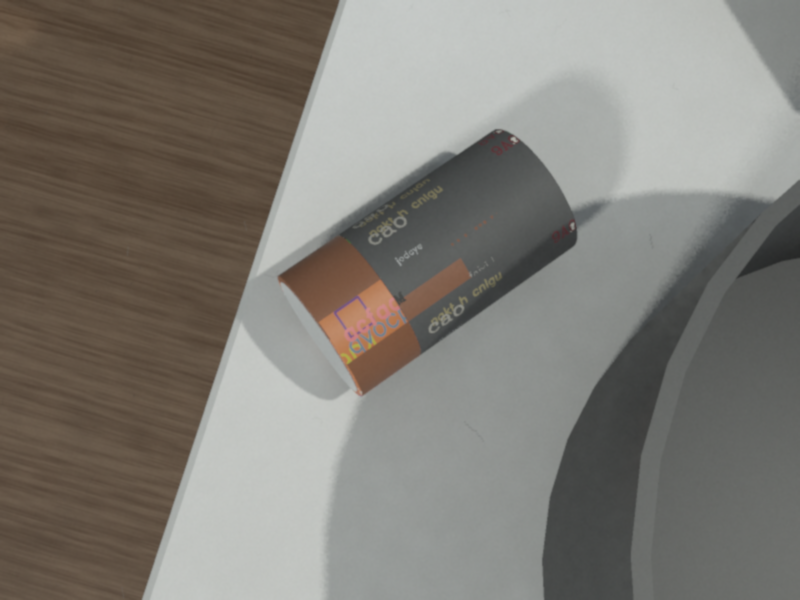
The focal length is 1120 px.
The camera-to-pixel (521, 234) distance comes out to 245 mm.
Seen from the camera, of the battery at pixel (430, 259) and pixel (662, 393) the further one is the battery at pixel (430, 259).
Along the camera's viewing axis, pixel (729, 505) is 259 mm out.
